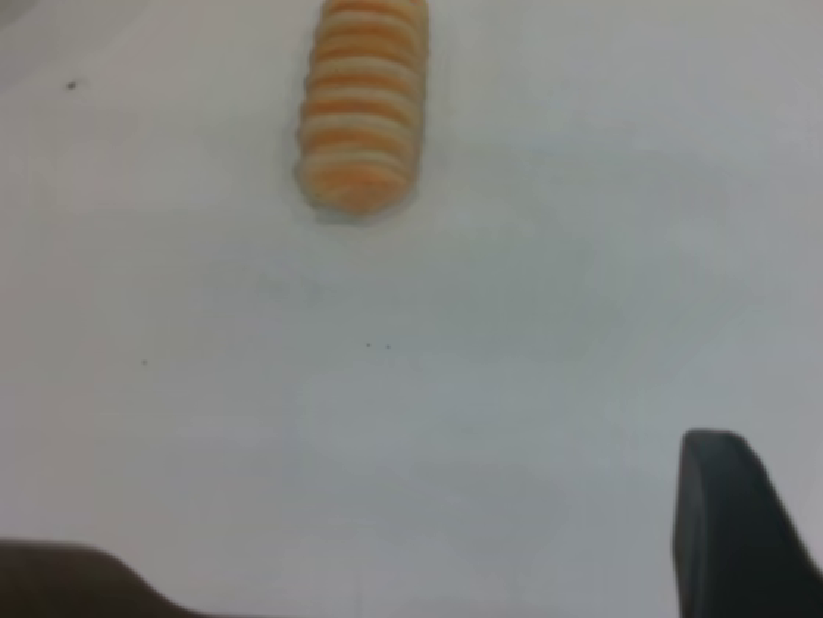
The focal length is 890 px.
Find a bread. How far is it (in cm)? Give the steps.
Location: (363, 103)
Edges: (305, 86), (424, 100)
Size in the image = √((424 - 305)² + (100 - 86)²) = 120 px
Physical size ≈ 6.2 cm
Depth = focal length · physical size / size in the image = 890 · 6.2 / 120 = 46.0 cm
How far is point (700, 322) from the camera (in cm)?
45.9
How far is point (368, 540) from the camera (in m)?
0.402
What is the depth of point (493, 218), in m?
0.479
